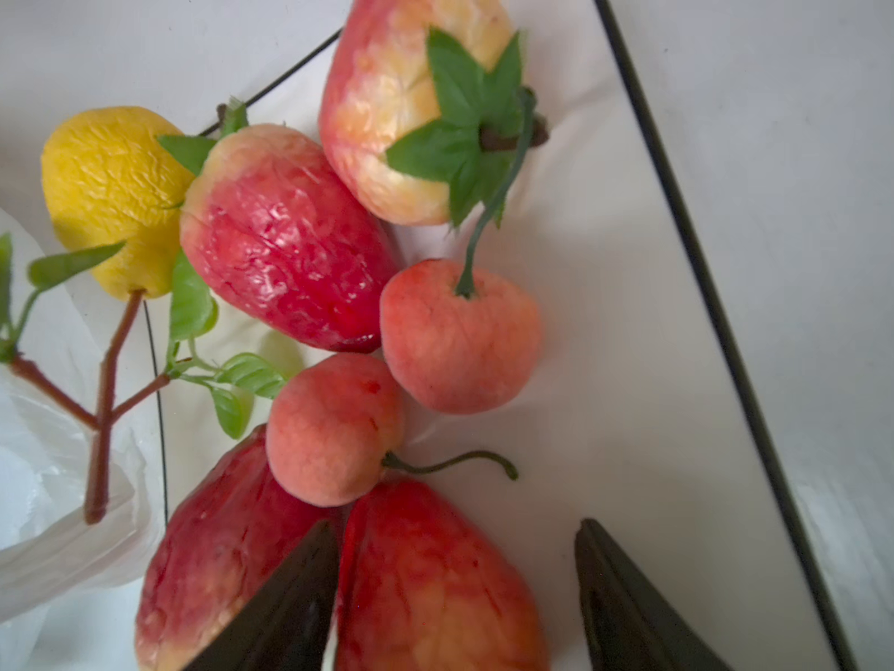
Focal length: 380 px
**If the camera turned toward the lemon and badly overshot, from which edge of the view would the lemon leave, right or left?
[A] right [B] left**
A

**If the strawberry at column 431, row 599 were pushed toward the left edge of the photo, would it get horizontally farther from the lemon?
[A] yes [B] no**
B

